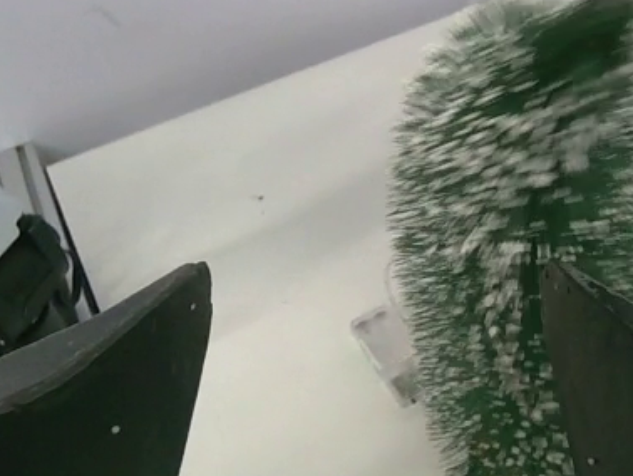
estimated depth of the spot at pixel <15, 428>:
75 millimetres
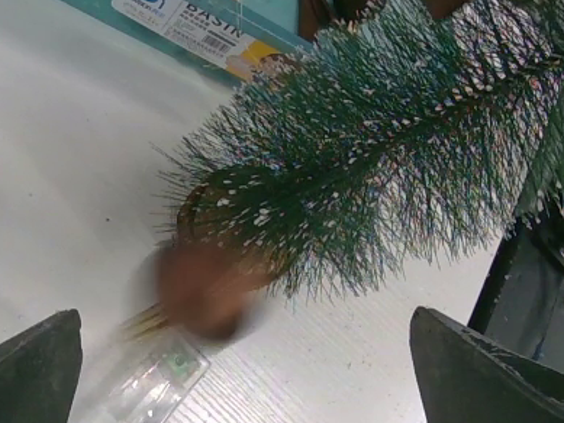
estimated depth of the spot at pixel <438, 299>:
458 millimetres
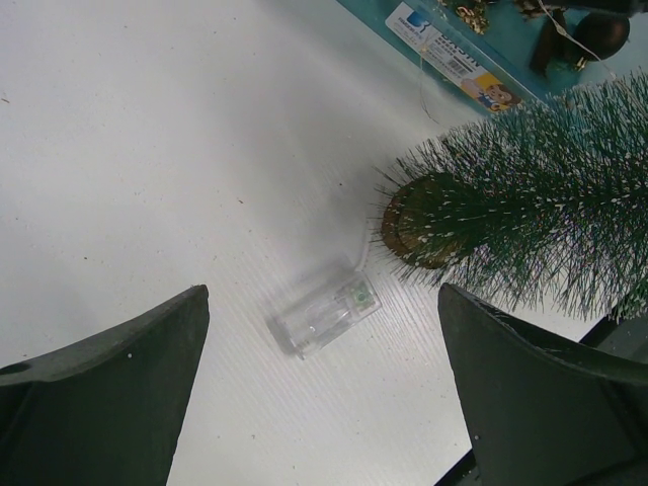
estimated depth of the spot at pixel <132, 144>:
278 millimetres
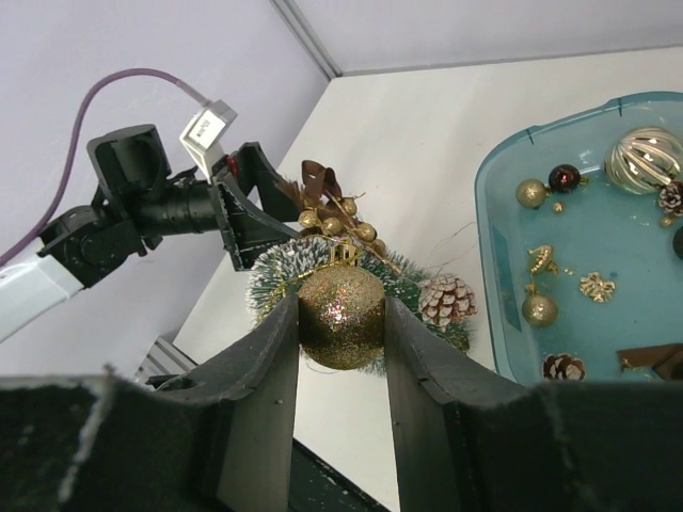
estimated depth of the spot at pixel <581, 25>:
621 millimetres
